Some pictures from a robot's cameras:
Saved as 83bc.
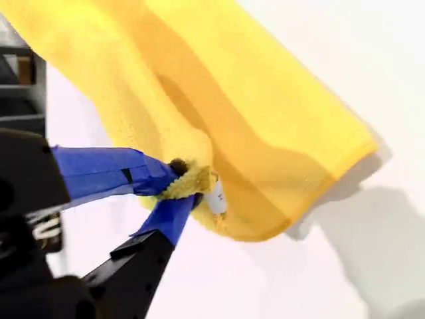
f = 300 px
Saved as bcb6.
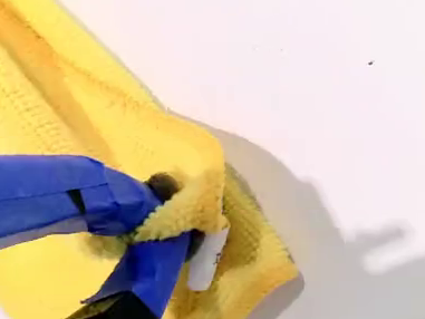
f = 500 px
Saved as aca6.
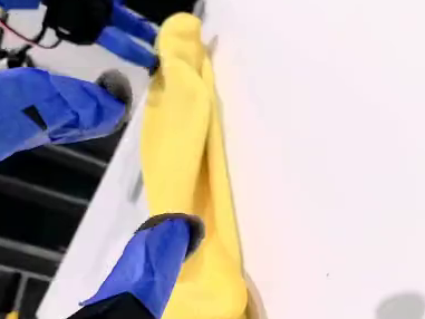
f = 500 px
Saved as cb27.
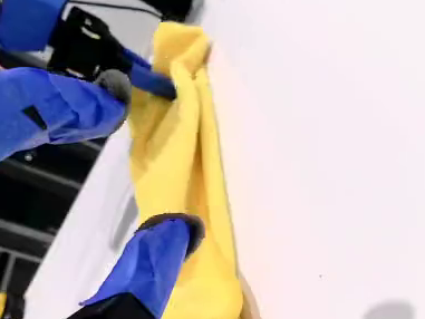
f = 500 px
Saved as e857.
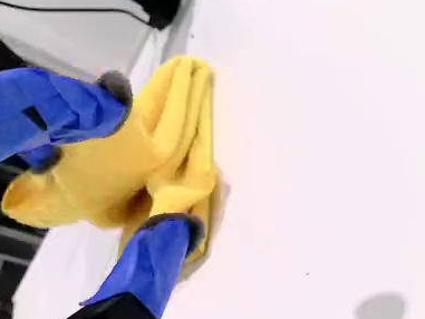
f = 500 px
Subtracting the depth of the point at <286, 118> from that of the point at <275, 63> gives 4.1 centimeters.
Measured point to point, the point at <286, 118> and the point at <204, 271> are 9.6 centimeters apart.
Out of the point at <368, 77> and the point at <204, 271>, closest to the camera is the point at <368, 77>.
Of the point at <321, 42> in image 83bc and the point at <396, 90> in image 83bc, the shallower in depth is the point at <396, 90> in image 83bc.
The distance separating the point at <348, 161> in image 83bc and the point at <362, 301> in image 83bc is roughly 8.2 centimeters.
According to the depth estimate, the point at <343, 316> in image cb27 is 17.7 centimeters from the camera.
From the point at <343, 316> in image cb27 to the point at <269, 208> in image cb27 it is 8.2 centimeters.
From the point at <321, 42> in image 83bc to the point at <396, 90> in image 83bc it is 5.0 centimeters.
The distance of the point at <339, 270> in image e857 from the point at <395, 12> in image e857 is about 11.5 centimeters.
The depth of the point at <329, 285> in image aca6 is 19.3 centimeters.
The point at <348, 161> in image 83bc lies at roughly 15.9 centimeters from the camera.
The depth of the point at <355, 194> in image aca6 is 20.1 centimeters.
